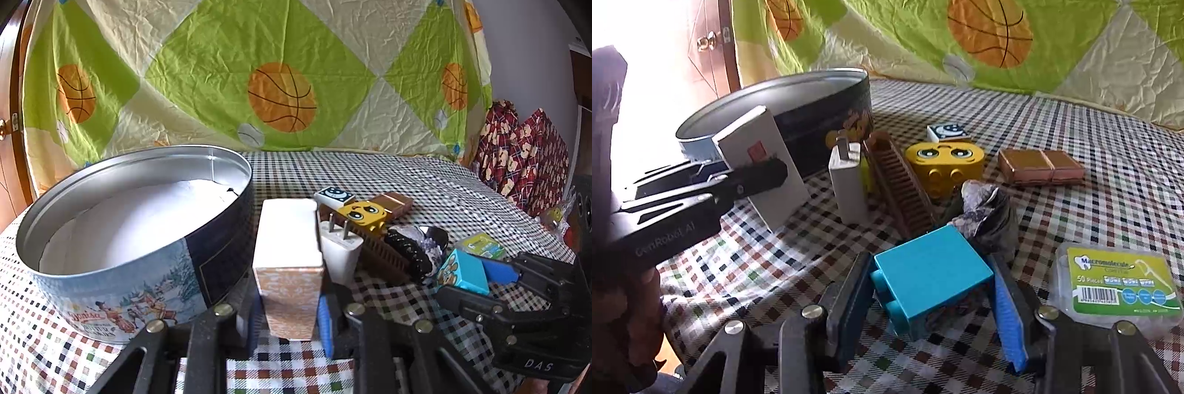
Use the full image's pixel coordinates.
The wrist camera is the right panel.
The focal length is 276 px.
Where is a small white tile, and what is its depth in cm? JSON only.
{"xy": [948, 131], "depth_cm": 25.4}
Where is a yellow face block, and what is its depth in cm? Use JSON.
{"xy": [943, 167], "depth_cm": 20.1}
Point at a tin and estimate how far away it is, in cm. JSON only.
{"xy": [818, 113], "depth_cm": 22.6}
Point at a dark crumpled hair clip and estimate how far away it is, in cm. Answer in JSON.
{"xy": [988, 211], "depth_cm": 15.0}
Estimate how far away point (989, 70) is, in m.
0.478
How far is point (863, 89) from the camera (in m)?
0.284
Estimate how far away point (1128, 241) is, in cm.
16.6
